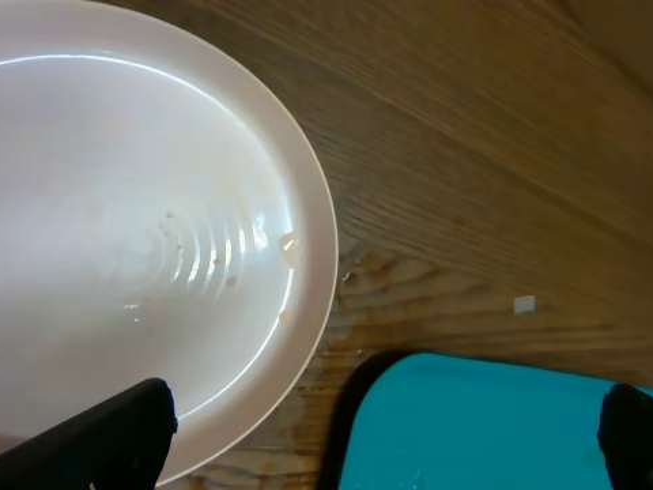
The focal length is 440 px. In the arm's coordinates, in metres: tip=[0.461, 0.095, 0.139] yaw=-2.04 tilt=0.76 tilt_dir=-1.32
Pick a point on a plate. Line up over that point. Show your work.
Plate: pixel (99, 232)
Spot straight below the gripper: (215, 320)
Offset right in the image ~ -0.047 m
Offset up in the image ~ 0.040 m
Image right, in the arm's axes = (cos(yaw), sin(yaw)) = (cos(-2.04), sin(-2.04)) = (-0.452, -0.892)
Image up, in the arm's axes = (-sin(yaw), cos(yaw)) = (0.892, -0.452)
Move = offset right * image right + offset up * image up = -0.047 * (-0.452, -0.892) + 0.040 * (0.892, -0.452) = (0.057, 0.024) m
New position = tip + move = (0.461, 0.095) + (0.057, 0.024) = (0.518, 0.119) m
Distance to move = sqrt(0.057**2 + 0.024**2) = 0.062 m
Already lined up (within 0.02 m)? 0.062 >= 0.02, so no
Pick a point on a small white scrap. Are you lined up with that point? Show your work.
Small white scrap: pixel (525, 305)
Spot straight below the gripper: (215, 320)
Offset right in the image ~ 0.241 m
Offset up in the image ~ -0.009 m (as if seen from straight overhead; perspective puts the point's pixel above the landing spot)
Image right, in the arm's axes = (cos(yaw), sin(yaw)) = (cos(-2.04), sin(-2.04)) = (-0.452, -0.892)
Image up, in the arm's axes = (-sin(yaw), cos(yaw)) = (0.892, -0.452)
Move = offset right * image right + offset up * image up = 0.241 * (-0.452, -0.892) + (-0.009) * (0.892, -0.452) = (-0.117, -0.211) m
New position = tip + move = (0.461, 0.095) + (-0.117, -0.211) = (0.344, -0.116) m
Distance to move = sqrt((-0.117)**2 + (-0.211)**2) = 0.241 m
Lined up (within 0.02 m)? 0.241 >= 0.02, so no
